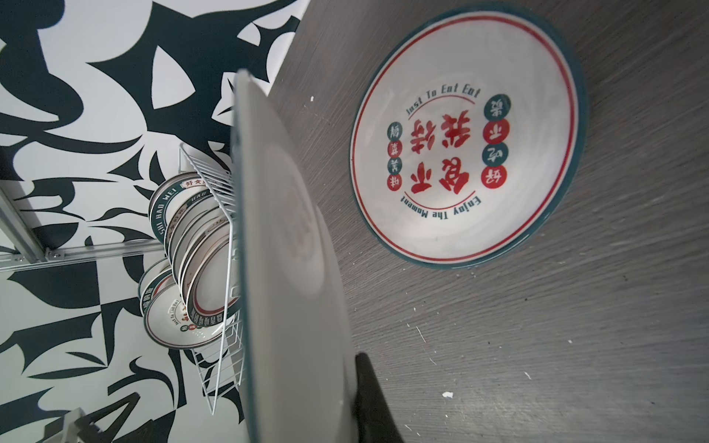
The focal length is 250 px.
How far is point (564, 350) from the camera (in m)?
0.182
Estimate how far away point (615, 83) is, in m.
0.150
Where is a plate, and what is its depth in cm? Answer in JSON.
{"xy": [469, 133], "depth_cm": 20.5}
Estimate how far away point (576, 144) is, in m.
0.155
